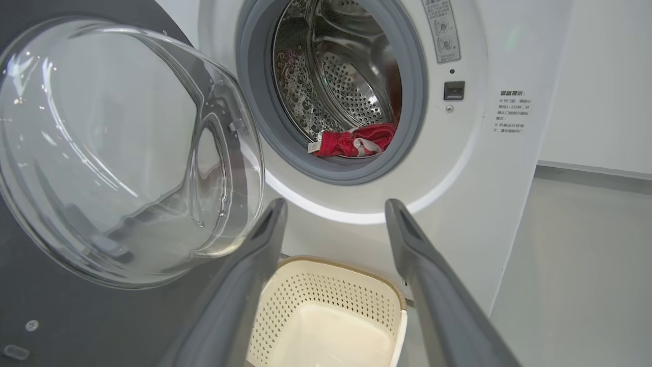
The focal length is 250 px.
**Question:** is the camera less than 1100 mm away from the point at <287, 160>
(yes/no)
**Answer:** Yes.

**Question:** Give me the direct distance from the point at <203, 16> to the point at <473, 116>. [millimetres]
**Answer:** 416 mm.

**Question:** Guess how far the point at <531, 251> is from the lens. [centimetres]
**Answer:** 59.5 cm.

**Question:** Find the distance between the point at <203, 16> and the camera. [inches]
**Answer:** 15.2 in.

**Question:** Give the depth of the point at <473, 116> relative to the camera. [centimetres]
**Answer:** 27.8 cm.

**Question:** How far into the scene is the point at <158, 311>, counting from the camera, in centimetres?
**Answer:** 24.9 cm.

